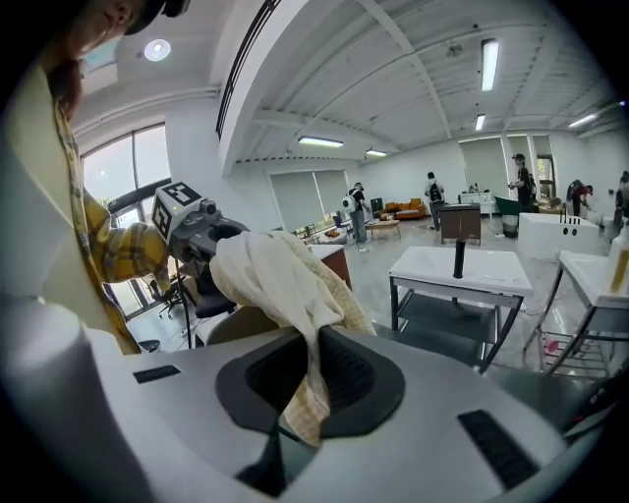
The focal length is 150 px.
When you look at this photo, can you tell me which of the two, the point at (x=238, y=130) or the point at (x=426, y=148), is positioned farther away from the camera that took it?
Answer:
The point at (x=426, y=148).
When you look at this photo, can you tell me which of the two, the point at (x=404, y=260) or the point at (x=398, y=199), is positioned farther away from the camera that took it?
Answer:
The point at (x=398, y=199).
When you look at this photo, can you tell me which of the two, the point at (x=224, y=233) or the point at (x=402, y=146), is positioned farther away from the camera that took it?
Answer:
The point at (x=402, y=146).
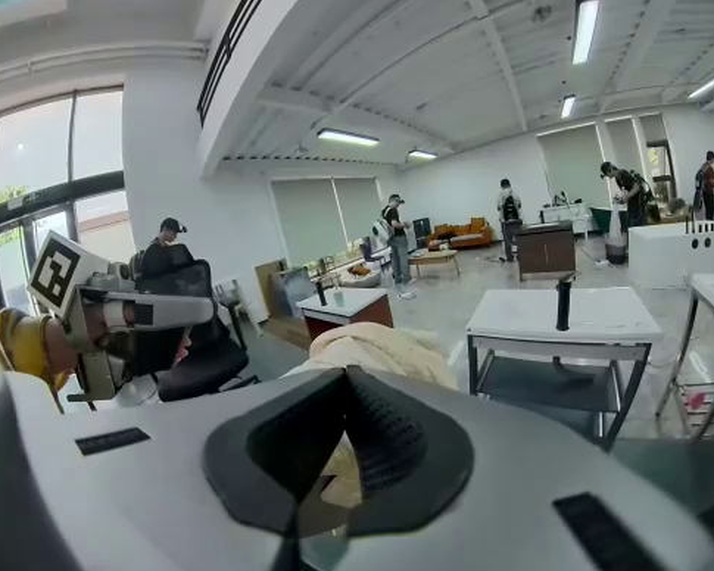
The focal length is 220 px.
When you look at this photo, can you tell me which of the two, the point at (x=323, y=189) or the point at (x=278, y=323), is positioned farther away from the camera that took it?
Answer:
The point at (x=323, y=189).
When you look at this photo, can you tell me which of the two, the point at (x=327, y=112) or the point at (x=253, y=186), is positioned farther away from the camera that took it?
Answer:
The point at (x=253, y=186).
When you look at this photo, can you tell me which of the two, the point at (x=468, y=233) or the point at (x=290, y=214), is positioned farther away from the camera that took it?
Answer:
The point at (x=468, y=233).
